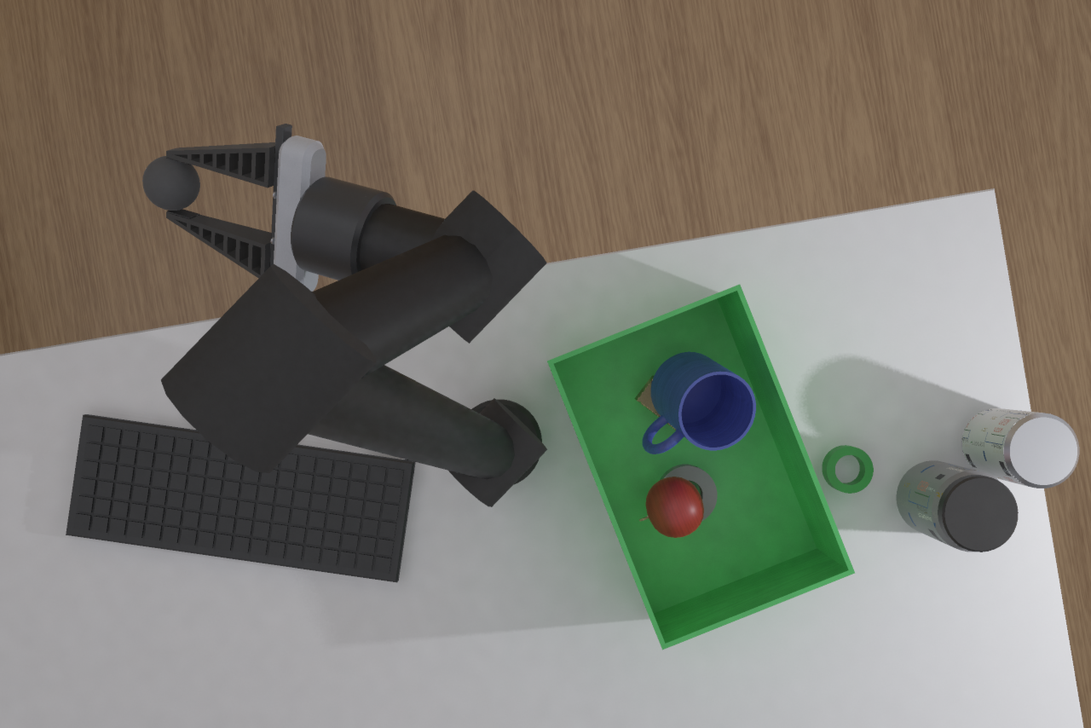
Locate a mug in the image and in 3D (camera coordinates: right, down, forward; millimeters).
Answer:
(705, 406), at (167, 44, 1076)

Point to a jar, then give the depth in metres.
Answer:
(957,505), 0.986 metres

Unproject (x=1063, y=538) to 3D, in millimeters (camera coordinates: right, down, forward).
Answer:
(1005, 338, 2003)

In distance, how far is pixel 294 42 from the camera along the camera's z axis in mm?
2001

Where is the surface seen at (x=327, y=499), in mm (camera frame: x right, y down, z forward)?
(-232, 144, 1098)

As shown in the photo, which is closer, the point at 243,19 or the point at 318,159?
the point at 318,159

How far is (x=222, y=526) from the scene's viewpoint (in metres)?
1.097

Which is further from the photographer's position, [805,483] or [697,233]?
[697,233]

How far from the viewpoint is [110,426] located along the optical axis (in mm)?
1100

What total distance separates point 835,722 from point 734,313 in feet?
1.508

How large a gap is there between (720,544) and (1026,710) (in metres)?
0.377

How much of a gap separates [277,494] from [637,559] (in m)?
0.392

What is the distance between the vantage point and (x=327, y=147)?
2.002 meters

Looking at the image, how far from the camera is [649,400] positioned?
1.082m

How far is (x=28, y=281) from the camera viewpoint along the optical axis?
200.2 cm

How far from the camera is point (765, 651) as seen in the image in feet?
3.656

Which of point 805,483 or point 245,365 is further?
point 805,483

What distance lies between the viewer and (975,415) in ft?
3.637

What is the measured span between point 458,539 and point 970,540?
51.7cm
